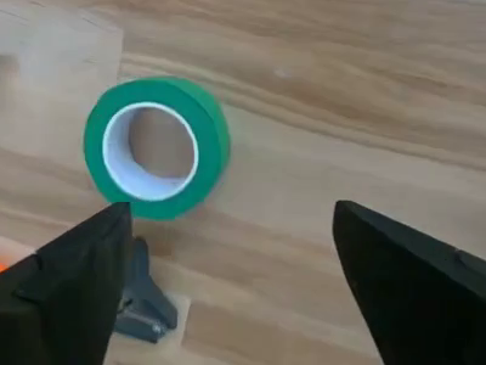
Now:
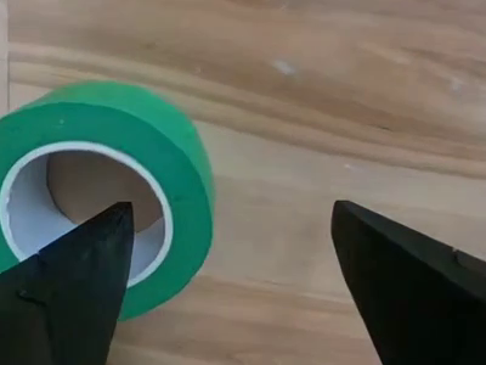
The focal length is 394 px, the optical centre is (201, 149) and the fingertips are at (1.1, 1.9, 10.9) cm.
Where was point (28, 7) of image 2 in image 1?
[136, 32]
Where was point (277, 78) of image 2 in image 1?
[278, 80]
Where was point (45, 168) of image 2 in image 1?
[129, 125]
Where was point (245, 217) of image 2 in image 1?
[250, 168]
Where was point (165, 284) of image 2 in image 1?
[187, 199]
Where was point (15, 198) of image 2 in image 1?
[111, 140]
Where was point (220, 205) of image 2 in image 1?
[234, 160]
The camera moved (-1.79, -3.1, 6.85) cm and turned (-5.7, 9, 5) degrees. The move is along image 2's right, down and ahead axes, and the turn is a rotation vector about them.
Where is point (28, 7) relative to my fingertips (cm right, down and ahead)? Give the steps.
In image 1: (136, 32)
Lens distortion: small, but the shift is too small to rely on once the turn is undone
Estimated depth: about 10.8 cm
Right of the camera = (x - centre x) * depth / focal length = (28 - 201) * 10.8 / 394 = -4.7 cm
Down from the camera = (y - centre y) * depth / focal length = (7 - 149) * 10.8 / 394 = -3.9 cm
From the fingertips = (right, down, depth) - fingertips = (-4.7, -3.9, 10.8) - (1.1, 1.9, 10.9) = (-5.8, -5.8, -0.1) cm
Would closing now pinch that exact spot? no
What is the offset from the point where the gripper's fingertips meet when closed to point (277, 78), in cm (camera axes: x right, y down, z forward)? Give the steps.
In image 1: (278, 80)
Lens distortion: small
Without the rotation = (278, 80) rotated by (5.7, -9, -5) degrees = (208, 36)
Shift in x = 208 - 277 = -69 px
Pixels from centre = 208 - 201 = 7 px
Depth = (focal length * move right - pixels from centre * move ahead) / shift = (394 * (-1.79) - 7 * 6.85) / (-69) = (-705.26 - 47.95) / (-69) = -753.21 / (-69) = 10.9 cm
Right of the camera = (x - centre x) * depth / focal length = (277 - 201) * 10.9 / 394 = 2.1 cm
Down from the camera = (y - centre y) * depth / focal length = (78 - 149) * 10.9 / 394 = -2.0 cm
From the fingertips = (right, down, depth) - fingertips = (2.1, -2.0, 10.9) - (1.1, 1.9, 10.9) = (1.0, -3.9, 0.0) cm
Would closing now pinch that exact spot? no
